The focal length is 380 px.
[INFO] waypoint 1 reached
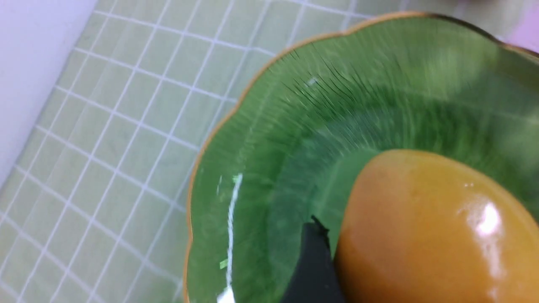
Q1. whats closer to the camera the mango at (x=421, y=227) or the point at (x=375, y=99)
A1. the mango at (x=421, y=227)

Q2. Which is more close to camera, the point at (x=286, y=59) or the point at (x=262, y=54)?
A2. the point at (x=286, y=59)

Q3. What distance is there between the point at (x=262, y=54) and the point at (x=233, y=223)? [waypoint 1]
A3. 16.1 centimetres

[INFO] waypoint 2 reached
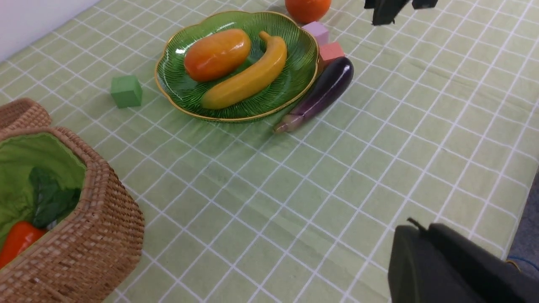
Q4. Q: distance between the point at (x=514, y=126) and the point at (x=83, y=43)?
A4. 73.7 centimetres

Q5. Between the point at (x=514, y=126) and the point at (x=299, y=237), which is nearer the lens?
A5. the point at (x=299, y=237)

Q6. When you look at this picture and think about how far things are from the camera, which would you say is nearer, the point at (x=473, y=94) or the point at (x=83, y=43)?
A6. the point at (x=473, y=94)

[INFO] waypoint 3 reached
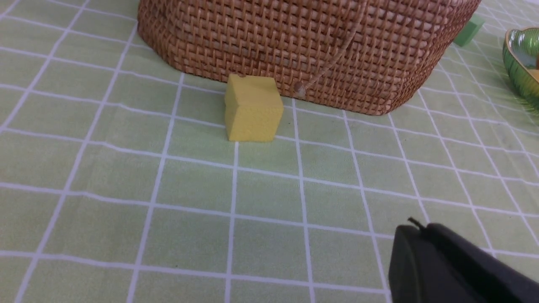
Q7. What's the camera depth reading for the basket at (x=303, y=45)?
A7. 28.9 centimetres

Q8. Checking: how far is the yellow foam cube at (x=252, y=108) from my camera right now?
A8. 25.6 centimetres

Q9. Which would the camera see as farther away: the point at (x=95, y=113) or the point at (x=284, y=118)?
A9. the point at (x=284, y=118)

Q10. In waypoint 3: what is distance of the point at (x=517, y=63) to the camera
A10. 45.1 centimetres

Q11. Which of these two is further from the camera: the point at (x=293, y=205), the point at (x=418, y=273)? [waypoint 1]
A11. the point at (x=293, y=205)

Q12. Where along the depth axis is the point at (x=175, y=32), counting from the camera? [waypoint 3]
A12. 29.0 centimetres

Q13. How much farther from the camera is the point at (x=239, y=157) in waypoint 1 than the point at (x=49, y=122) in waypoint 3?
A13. 4.0 centimetres

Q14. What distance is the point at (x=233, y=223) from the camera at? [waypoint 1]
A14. 27.4 centimetres

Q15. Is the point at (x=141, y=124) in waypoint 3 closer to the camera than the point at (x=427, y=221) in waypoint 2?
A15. yep

